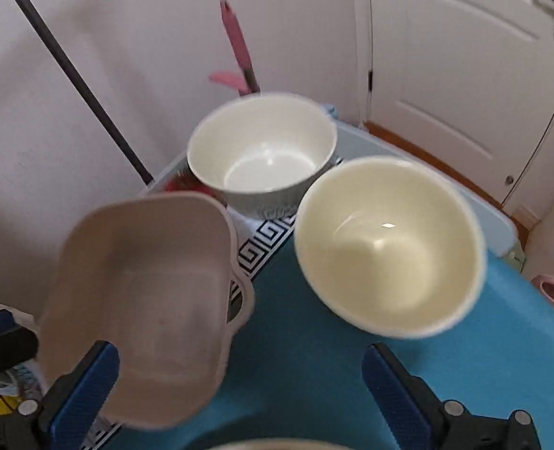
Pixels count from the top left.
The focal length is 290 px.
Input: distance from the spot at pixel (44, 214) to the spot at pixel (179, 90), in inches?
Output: I get 16.6in.
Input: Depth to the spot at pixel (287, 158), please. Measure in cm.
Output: 25.8cm.
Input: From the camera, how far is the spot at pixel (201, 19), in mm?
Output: Looks like 530mm.
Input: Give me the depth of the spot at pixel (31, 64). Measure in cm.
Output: Around 31.7cm.
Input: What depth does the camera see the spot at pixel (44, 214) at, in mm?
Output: 491mm.
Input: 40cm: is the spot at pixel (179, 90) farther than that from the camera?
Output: yes
